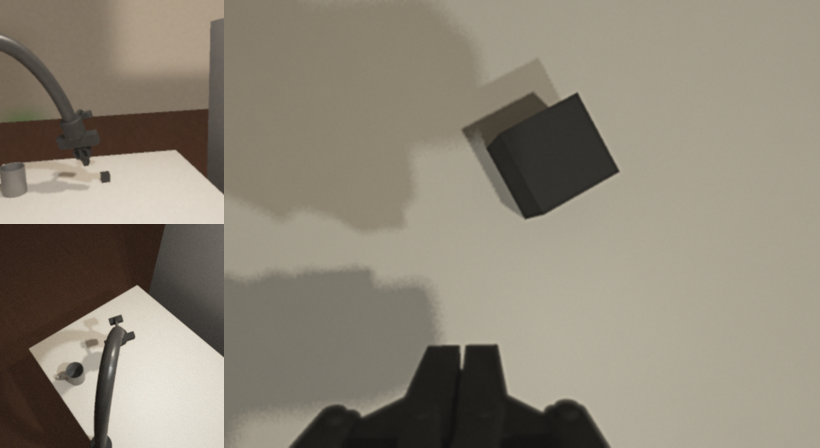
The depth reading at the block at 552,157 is 20.8 centimetres.
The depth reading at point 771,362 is 25.5 centimetres.
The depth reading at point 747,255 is 25.5 centimetres.
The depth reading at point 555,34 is 24.2 centimetres.
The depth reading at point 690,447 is 24.7 centimetres.
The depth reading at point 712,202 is 25.3 centimetres.
